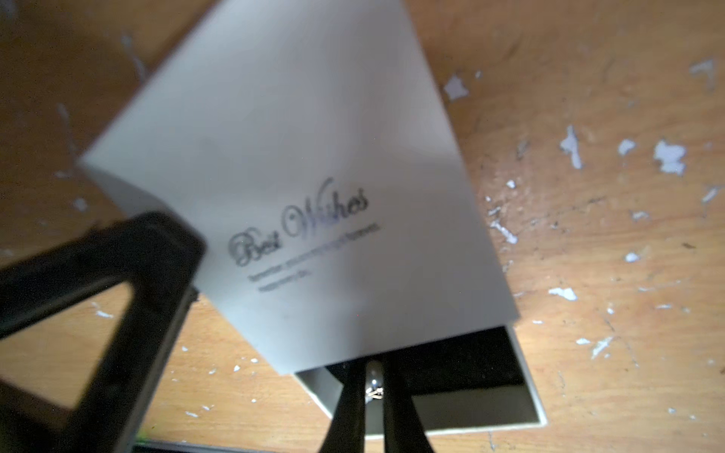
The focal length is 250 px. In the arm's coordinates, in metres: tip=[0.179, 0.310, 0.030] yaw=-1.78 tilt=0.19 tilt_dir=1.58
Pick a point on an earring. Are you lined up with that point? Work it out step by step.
Earring: at (374, 391)
Where the gripper would land: (377, 372)
Offset right in the image ≈ -0.001 m
Offset up in the image ≈ -0.010 m
Image right, in the arm's axes = (cos(yaw), sin(yaw)) = (cos(-1.78), sin(-1.78)) = (-0.208, -0.978)
Image up, in the arm's axes = (-sin(yaw), cos(yaw)) = (0.978, -0.208)
Move = offset right × image right + offset up × image up = -0.001 × (-0.208, -0.978) + (-0.010) × (0.978, -0.208) = (-0.010, 0.003) m
Goal = tip + move = (0.179, 0.310) + (-0.010, 0.003) = (0.169, 0.313) m
Distance to move = √((-0.010)² + 0.003²) = 0.010 m
Lined up (within 0.02 m)? 0.010 < 0.02, so yes
